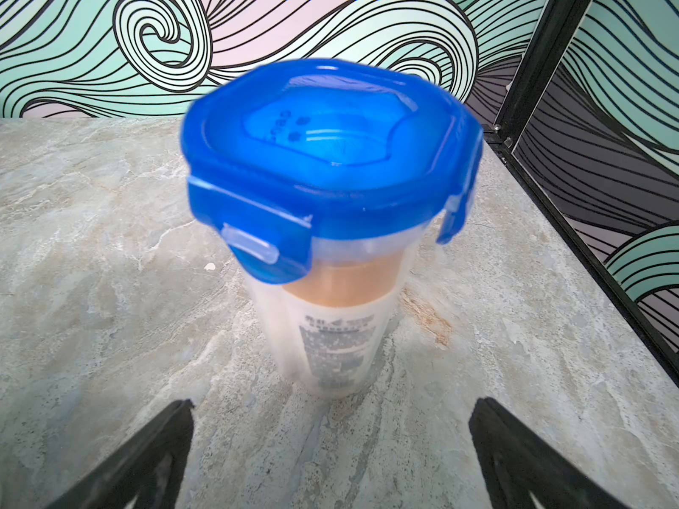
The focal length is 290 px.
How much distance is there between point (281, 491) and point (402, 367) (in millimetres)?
94

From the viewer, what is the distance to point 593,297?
248mm

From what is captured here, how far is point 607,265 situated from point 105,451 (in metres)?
0.42

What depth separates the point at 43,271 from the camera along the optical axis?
8.22 inches

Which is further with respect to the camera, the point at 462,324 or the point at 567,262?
the point at 567,262

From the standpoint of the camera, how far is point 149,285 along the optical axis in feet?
0.69

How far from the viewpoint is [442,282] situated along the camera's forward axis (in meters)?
0.24

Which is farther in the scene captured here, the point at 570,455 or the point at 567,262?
the point at 567,262

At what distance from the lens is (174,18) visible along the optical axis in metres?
0.32

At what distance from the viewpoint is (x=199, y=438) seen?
15.4 centimetres

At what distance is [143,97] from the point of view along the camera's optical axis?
0.37 metres

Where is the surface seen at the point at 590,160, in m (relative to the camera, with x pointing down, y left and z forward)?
(-0.094, -0.267, 0.318)

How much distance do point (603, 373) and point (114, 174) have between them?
45.3 centimetres

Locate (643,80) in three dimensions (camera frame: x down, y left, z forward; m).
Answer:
(-0.147, -0.274, 0.270)

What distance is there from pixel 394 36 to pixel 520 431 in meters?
0.41

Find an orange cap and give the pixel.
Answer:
(354, 283)

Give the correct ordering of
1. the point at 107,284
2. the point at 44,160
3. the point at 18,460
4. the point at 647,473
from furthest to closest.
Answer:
1. the point at 44,160
2. the point at 107,284
3. the point at 647,473
4. the point at 18,460

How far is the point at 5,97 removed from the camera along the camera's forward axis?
1.144ft
